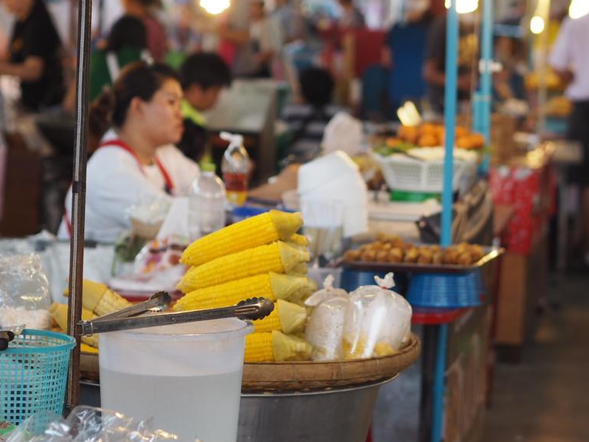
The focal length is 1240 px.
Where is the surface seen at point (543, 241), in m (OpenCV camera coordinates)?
(1.54, 0.12, 7.64)

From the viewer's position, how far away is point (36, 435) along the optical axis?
79.6 inches

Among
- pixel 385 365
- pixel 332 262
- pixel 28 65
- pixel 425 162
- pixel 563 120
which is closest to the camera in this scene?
pixel 385 365

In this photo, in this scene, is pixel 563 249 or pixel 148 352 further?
pixel 563 249

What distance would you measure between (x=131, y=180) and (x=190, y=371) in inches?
89.5

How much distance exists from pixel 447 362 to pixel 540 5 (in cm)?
520

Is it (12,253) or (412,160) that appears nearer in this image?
(12,253)

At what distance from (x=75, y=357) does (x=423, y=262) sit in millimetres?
1571

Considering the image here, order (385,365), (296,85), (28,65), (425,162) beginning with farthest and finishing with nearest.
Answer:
(296,85) → (28,65) → (425,162) → (385,365)

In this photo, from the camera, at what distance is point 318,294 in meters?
2.89

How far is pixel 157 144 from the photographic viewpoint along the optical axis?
4718 millimetres

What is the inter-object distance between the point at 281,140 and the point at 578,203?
8.42 feet

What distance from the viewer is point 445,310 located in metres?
3.72

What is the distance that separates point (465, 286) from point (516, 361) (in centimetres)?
334

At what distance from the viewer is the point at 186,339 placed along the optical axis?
88.6 inches

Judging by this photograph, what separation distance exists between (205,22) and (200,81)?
6.34m

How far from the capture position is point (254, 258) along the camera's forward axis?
2777 mm

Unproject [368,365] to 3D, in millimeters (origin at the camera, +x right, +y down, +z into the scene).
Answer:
(159, 312, 2680)

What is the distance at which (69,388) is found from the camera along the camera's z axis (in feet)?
7.73

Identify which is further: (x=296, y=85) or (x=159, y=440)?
(x=296, y=85)

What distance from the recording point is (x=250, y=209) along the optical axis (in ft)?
13.8

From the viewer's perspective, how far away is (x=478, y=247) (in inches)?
152

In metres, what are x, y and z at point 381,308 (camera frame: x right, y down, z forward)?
(0.20, 0.20, 2.80)
